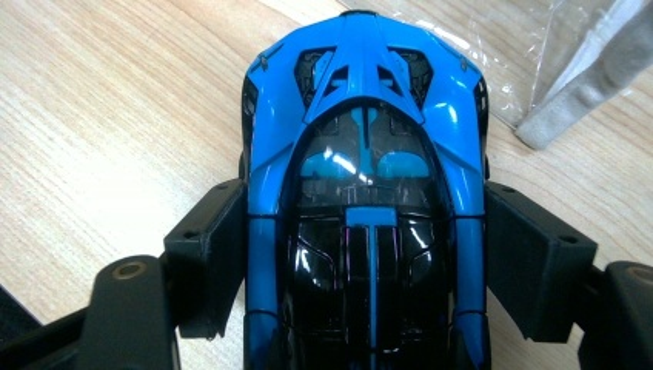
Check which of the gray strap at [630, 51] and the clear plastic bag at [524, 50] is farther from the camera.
clear plastic bag
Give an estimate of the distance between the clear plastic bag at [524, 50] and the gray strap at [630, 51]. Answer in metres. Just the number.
0.053
